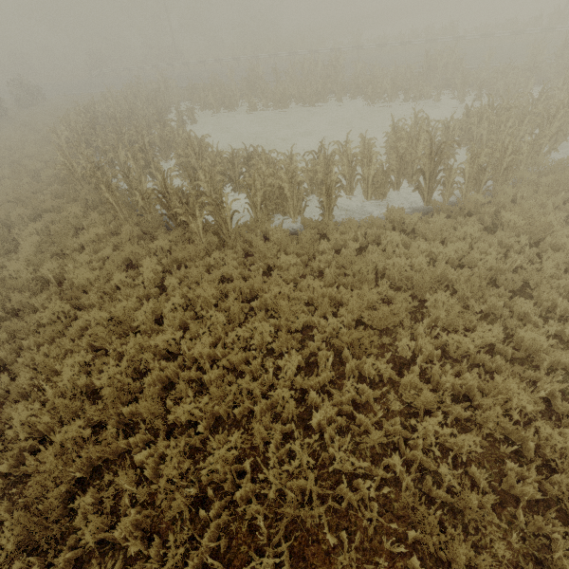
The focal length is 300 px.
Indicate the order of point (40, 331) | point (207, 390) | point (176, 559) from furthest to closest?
point (40, 331)
point (207, 390)
point (176, 559)

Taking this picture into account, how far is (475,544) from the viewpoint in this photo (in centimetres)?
359

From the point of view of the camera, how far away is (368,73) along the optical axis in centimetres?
2149

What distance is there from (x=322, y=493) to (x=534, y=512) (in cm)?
263

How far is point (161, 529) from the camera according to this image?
13.6ft

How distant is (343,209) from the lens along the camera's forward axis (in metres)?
9.84

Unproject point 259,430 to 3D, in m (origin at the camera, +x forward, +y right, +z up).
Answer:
(4.53, -0.37, -2.17)

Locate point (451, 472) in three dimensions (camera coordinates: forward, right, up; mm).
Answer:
(3755, 2103, -2358)

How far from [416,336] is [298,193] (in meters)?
5.33

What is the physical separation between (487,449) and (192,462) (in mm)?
4351

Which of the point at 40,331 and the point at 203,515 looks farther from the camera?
the point at 40,331

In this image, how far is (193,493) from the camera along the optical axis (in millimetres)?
4128

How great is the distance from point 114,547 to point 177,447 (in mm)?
1365

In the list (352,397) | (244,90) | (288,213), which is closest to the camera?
(352,397)

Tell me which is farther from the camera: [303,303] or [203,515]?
[303,303]

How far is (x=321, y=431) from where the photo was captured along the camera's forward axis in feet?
15.6

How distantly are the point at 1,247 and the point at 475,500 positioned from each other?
12.5 meters

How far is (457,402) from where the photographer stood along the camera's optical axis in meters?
4.80

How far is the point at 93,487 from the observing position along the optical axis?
15.2ft

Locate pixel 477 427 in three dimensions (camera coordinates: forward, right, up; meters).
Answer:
(4.50, 2.91, -2.15)

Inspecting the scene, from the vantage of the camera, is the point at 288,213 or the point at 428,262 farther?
the point at 288,213
